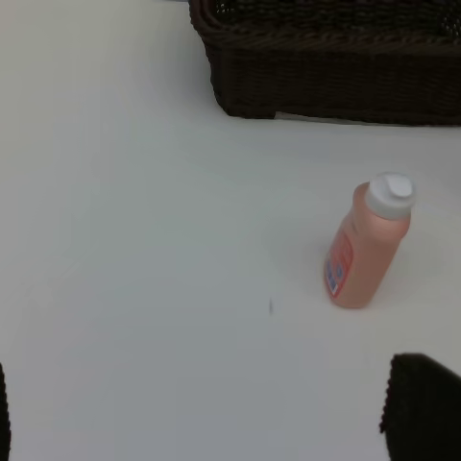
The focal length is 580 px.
The pink bottle is approximately 4 centimetres in width.
The picture puts the dark brown basket at a depth of 46 centimetres.
